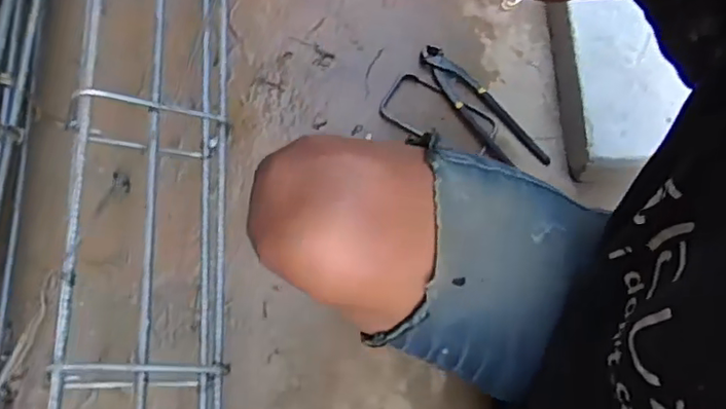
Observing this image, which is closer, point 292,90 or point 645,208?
point 645,208

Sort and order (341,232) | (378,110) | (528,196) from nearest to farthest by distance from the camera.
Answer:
1. (341,232)
2. (528,196)
3. (378,110)

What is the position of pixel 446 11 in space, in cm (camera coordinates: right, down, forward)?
(11.3, -26.0, 84.9)

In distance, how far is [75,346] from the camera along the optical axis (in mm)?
659

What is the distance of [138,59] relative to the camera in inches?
32.47

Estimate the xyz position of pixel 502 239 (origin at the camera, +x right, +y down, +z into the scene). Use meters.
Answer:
(0.087, 0.022, 0.394)

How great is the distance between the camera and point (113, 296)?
702mm

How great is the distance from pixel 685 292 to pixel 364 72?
1.897ft

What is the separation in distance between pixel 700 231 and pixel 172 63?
0.67m

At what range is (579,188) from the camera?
76.4cm

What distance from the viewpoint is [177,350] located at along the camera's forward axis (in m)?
0.68

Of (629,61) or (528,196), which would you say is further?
(629,61)

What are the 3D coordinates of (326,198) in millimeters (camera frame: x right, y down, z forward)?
(-19, -3, 337)

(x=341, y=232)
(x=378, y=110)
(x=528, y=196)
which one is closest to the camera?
(x=341, y=232)

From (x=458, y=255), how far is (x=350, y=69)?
1.634ft

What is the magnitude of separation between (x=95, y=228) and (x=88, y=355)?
0.15 meters

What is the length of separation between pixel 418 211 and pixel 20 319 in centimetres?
52.6

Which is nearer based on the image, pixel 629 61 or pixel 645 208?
pixel 645 208

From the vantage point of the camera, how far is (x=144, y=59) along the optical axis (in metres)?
0.83

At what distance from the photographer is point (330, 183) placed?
340 mm

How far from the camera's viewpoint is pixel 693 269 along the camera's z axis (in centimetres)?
30.3

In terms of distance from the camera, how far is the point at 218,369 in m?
0.53

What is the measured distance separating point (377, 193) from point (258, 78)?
0.51 m
